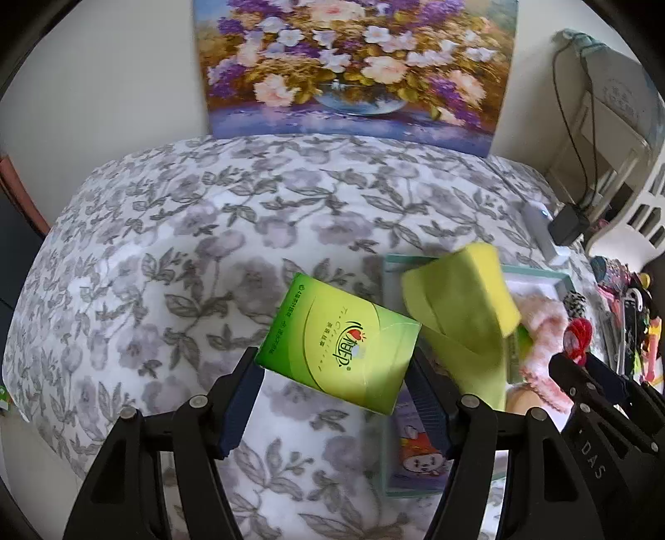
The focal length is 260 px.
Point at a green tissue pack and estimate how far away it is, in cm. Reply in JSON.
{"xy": [339, 345], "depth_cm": 10.4}
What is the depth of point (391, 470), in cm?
16.4
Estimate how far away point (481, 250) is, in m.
0.22
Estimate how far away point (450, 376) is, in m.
0.19
